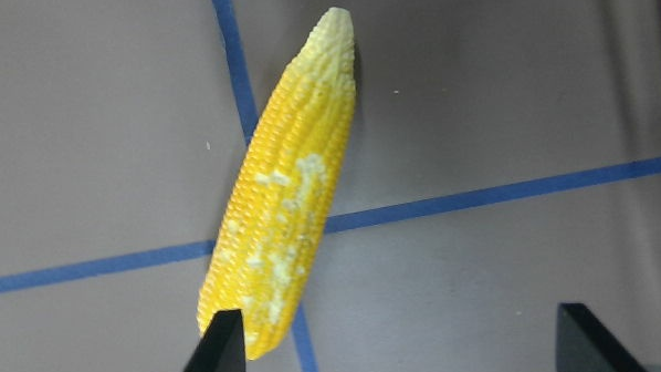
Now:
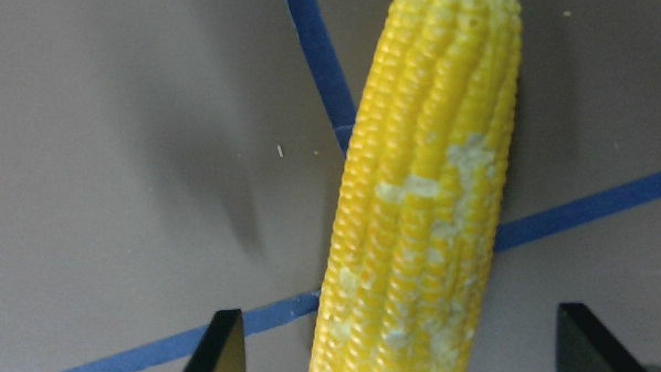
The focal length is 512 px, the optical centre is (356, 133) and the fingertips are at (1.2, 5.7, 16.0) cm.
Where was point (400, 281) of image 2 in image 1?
[260, 230]
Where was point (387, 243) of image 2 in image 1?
[256, 207]
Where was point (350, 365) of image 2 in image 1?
[226, 277]
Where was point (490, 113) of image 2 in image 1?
[324, 145]
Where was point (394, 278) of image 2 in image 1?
[257, 228]
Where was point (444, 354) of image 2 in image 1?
[283, 278]
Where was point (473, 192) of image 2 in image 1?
[309, 186]
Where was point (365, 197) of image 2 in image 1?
[249, 180]
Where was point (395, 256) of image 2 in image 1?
[259, 215]
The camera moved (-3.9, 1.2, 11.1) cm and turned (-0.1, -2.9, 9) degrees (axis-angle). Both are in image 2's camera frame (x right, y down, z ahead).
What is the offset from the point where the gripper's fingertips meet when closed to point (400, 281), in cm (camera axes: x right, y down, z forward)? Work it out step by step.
Same point in image 1: (260, 230)
Lens distortion: small
Without the rotation = (260, 230) rotated by (0.1, 2.9, -9) degrees = (303, 240)
Parallax in x = 303 - 400 = -97 px
Pixels from centre = 303 - 356 = -53 px
Depth = (focal length * move right - pixels from centre * move ahead) / parallax = (512 * (-3.9) - (-53) * 11.1) / (-97) = (-1996.8 - (-588.3)) / (-97) = -1408.5 / (-97) = 14.5 cm
Right of the camera = (x - centre x) * depth / focal length = (400 - 356) * 14.5 / 512 = 1.2 cm
Down from the camera = (y - centre y) * depth / focal length = (281 - 133) * 14.5 / 512 = 4.2 cm
Offset = (right, down, depth) - fingertips = (1.2, 4.2, 14.5) - (1.2, 5.7, 16.0) = (0.0, -1.5, -1.5) cm
If I closed now, would that point be between the fingertips? maybe
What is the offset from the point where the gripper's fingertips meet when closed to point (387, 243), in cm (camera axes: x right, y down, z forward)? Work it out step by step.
Same point in image 1: (256, 207)
Lens distortion: small
Without the rotation = (256, 207) rotated by (0.1, 2.9, -9) degrees = (295, 218)
Parallax in x = 295 - 387 = -92 px
Pixels from centre = 295 - 356 = -61 px
Depth = (focal length * move right - pixels from centre * move ahead) / parallax = (512 * (-3.9) - (-61) * 11.1) / (-92) = (-1996.8 - (-677.1)) / (-92) = -1319.7 / (-92) = 14.3 cm
Right of the camera = (x - centre x) * depth / focal length = (387 - 356) * 14.3 / 512 = 0.9 cm
Down from the camera = (y - centre y) * depth / focal length = (243 - 133) * 14.3 / 512 = 3.1 cm
Offset = (right, down, depth) - fingertips = (0.9, 3.1, 14.3) - (1.2, 5.7, 16.0) = (-0.3, -2.6, -1.7) cm
If I closed now, would that point be between the fingertips? no
